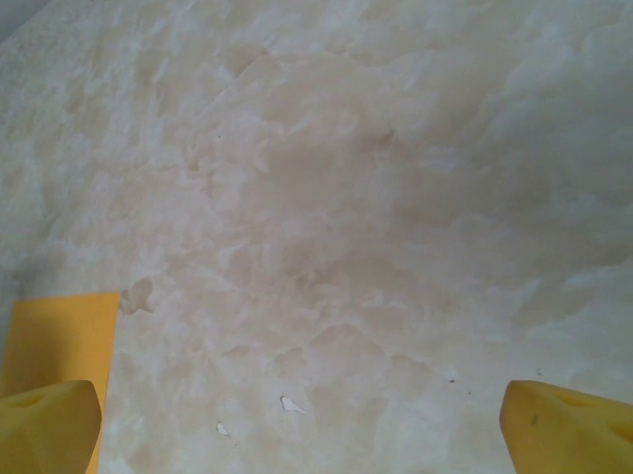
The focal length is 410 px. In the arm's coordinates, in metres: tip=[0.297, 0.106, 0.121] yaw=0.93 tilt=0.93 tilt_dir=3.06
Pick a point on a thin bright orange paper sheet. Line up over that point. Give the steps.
Thin bright orange paper sheet: at (61, 336)
Going straight down, the gripper lands at: (445, 385)
Error right in the image ≈ -0.336 m
Error up in the image ≈ 0.036 m
Image right, in the arm's axes = (cos(yaw), sin(yaw)) = (cos(0.93), sin(0.93)) = (0.598, 0.802)
Image up, in the arm's axes = (-sin(yaw), cos(yaw)) = (-0.802, 0.598)
Move = error right × image right + error up × image up = -0.336 × (0.598, 0.802) + 0.036 × (-0.802, 0.598) = (-0.230, -0.248) m
New position = tip + move = (0.297, 0.106) + (-0.230, -0.248) = (0.067, -0.142) m
Distance to move = √((-0.230)² + (-0.248)²) = 0.338 m
Lined up to begin with (within 0.02 m)? 0.338 ≥ 0.02, so no
